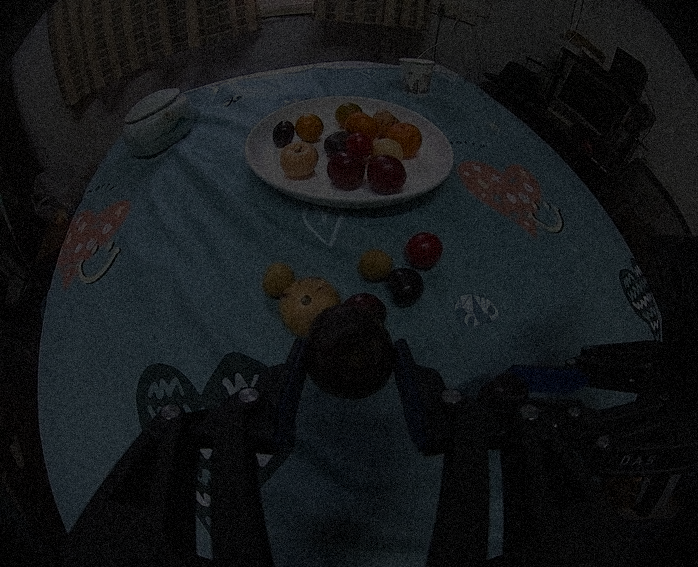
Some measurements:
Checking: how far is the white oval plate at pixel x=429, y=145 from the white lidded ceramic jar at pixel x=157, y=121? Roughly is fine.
16 inches

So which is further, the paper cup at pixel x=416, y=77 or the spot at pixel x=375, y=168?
the paper cup at pixel x=416, y=77

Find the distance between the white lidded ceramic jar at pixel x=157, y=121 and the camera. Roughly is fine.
11 inches

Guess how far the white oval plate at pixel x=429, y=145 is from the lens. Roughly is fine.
13 inches

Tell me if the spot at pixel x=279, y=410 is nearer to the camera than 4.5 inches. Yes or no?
yes

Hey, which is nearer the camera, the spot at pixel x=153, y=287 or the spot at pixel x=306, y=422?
the spot at pixel x=306, y=422

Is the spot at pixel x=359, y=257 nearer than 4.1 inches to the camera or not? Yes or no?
no

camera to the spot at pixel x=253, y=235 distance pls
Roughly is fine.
9 inches

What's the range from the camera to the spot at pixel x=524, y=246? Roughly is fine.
10 inches

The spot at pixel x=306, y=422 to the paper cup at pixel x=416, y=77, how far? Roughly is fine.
22 inches

